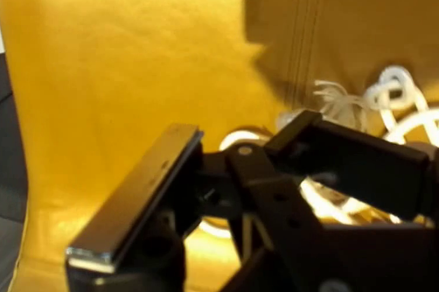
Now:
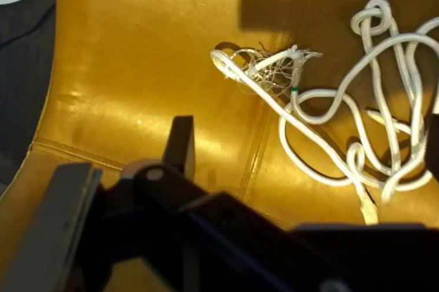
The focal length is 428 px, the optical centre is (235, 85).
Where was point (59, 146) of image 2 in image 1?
[46, 263]
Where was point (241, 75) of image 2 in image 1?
hidden
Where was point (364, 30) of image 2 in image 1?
[382, 104]
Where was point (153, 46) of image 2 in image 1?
[134, 143]
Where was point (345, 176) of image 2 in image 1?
hidden
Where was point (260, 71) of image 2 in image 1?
hidden
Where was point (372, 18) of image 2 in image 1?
[390, 91]
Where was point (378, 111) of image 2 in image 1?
hidden
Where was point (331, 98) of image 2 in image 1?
hidden
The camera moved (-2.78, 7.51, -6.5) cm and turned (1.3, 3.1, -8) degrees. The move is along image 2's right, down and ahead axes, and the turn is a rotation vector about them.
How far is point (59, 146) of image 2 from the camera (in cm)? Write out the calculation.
Match in image 1: (46, 263)
Lens distortion: small
Without the rotation = (46, 263) rotated by (-1.3, -3.1, 8) degrees = (-9, 249)
Shift in y = 249 - 146 = 103 px
Pixels from centre = 249 - 85 = 164 px
Depth = (focal length × move down - pixels from centre × move ahead) / shift = (428 × 7.51 - 164 × (-6.5)) / 103 = (3214.28 - (-1066)) / 103 = 4280.28 / 103 = 41.6 cm
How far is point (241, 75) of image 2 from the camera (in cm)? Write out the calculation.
Match in image 1: hidden, so can't triangulate
Depth by eye ≈ 37.6 cm
